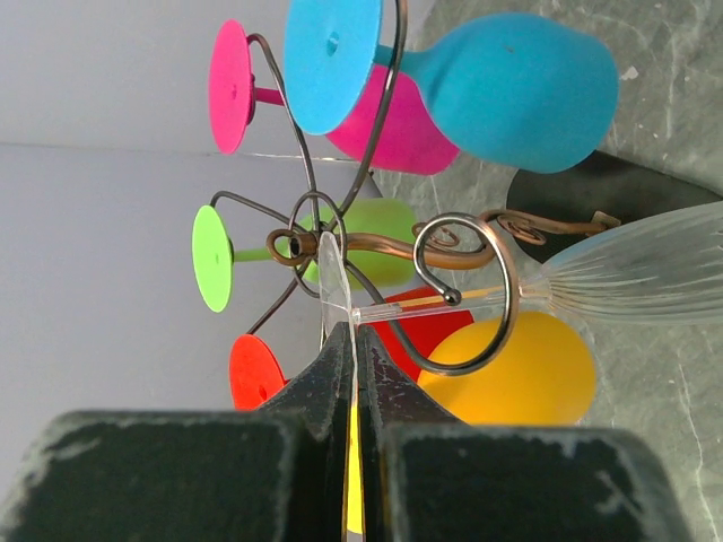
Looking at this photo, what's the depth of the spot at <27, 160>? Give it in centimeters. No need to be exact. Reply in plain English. The camera is separated from the spot at <27, 160> by 48 centimeters.
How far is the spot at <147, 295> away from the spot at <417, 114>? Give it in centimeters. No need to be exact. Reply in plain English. The straight-line distance between the spot at <147, 295> and the spot at <417, 114> is 33 centimeters.
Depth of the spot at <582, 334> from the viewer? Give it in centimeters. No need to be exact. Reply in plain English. From the viewpoint of this photo, the spot at <582, 334> is 45 centimeters away.
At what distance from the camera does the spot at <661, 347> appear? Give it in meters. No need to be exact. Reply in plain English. The range from the camera to the spot at <661, 347> is 0.39 meters.
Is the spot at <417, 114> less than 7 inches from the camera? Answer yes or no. No
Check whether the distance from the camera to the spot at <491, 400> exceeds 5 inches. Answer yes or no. Yes
